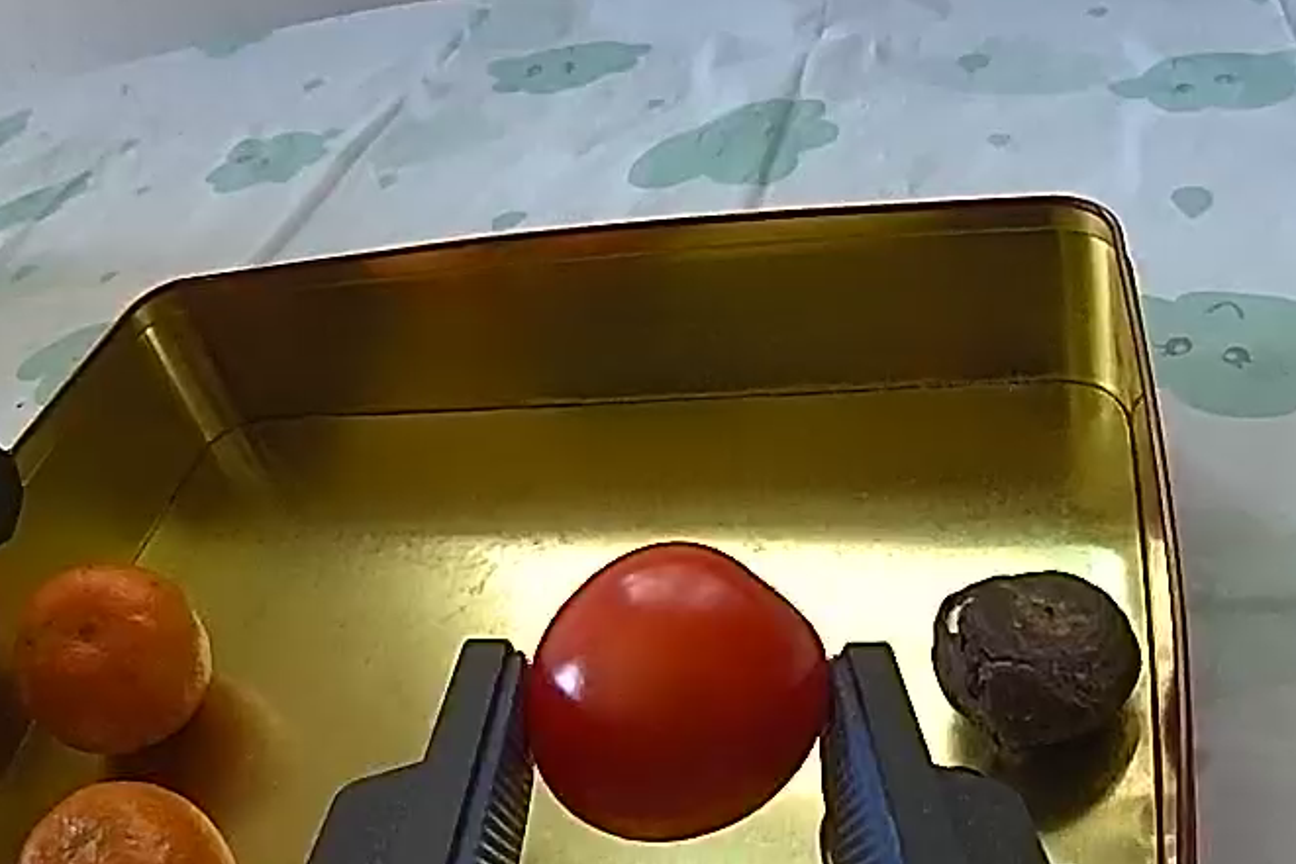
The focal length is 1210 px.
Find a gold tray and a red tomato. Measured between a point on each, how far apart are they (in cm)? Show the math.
Gold tray: pixel (381, 465), depth ≈ 28.8 cm
Red tomato: pixel (675, 686), depth ≈ 10.6 cm
Offset across the image ≈ 7.2 cm
Depth offset = 28.8 − 10.6 = 18.2 cm
Straight-line distance = √(offset across the image² + depth offset²) = √(7.2² + 18.2²) = 19.6 cm
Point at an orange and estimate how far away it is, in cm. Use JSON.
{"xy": [108, 643], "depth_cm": 21.6}
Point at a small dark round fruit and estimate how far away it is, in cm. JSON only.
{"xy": [1034, 661], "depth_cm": 17.5}
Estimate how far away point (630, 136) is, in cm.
39.6
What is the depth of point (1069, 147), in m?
0.332
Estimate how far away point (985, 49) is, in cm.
39.0
